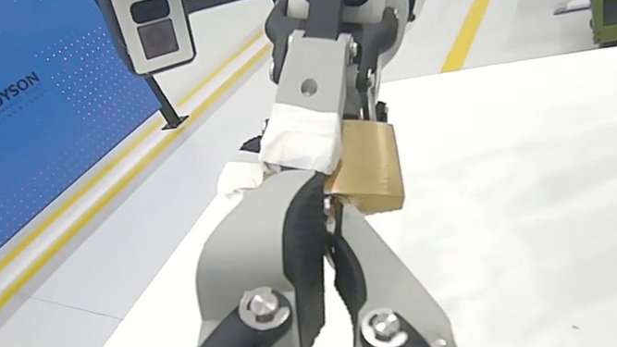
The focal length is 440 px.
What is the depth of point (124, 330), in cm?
47.8
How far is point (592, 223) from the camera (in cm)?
37.9
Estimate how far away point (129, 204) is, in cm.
209.8
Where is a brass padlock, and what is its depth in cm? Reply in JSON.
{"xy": [366, 177], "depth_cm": 13.8}
